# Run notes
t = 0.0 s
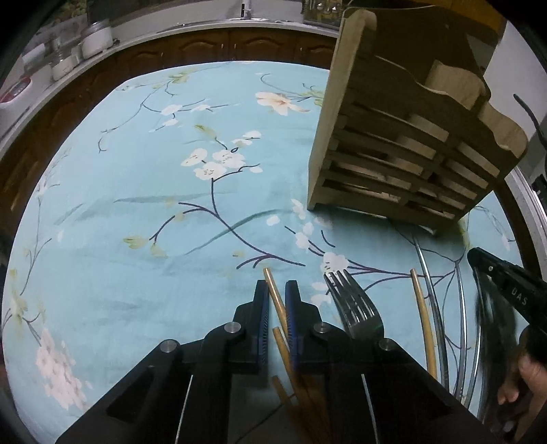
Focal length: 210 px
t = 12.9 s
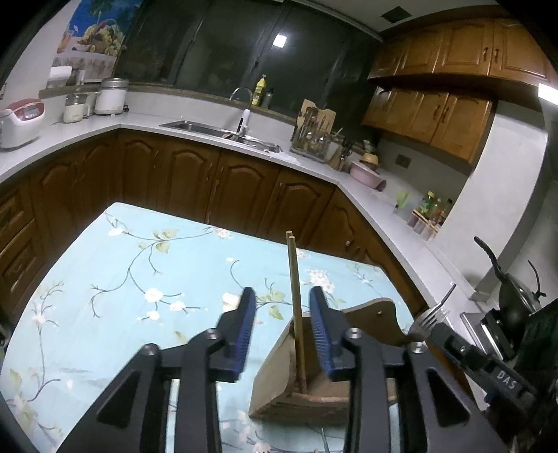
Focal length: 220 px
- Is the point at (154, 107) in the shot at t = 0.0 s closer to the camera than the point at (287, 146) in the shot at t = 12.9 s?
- yep
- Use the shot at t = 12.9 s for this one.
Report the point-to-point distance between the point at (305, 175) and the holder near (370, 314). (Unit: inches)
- 45.6 inches
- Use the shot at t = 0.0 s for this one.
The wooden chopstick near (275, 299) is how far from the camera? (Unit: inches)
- 4.8 inches
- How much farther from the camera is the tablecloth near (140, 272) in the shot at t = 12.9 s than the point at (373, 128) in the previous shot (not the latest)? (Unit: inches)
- 7.5 inches
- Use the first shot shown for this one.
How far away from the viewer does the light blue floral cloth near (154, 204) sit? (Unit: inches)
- 5.6 inches
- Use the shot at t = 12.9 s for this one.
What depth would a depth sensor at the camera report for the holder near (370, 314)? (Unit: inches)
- 5.8 inches
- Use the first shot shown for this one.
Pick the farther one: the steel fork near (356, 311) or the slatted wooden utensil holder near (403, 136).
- the steel fork
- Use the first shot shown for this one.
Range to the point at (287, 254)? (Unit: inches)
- 5.4 inches
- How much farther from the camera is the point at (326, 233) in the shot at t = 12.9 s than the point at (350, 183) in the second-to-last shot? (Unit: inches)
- 46.0 inches
